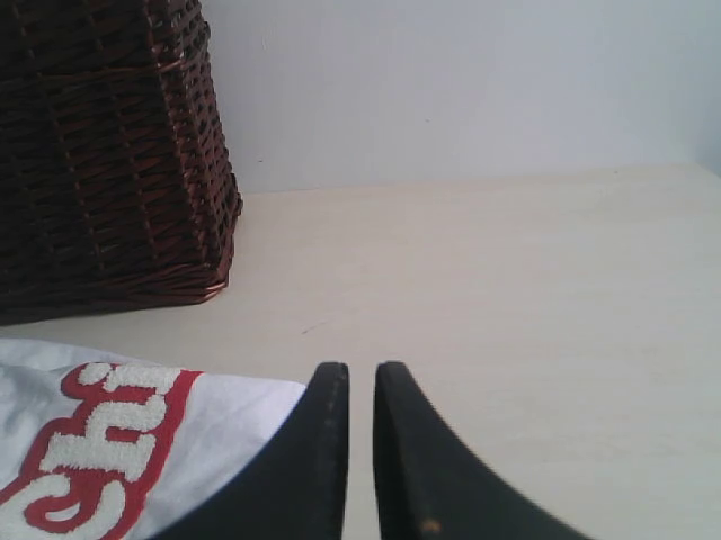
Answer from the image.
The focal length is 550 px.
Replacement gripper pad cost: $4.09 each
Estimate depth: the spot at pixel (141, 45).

40.2 cm

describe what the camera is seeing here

A dark brown woven wicker item and a white cloth with a red and white patch sit on a pale surface, with dark gripper fingers at the bottom edge.

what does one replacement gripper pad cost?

One replacement gripper pad costs $4.09.

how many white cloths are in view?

There is one white cloth.

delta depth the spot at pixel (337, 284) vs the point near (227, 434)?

18.3 cm

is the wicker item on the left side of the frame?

Yes, it's on the left side.

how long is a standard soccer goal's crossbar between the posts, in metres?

A standard soccer goal is 7.32 m wide between the posts.

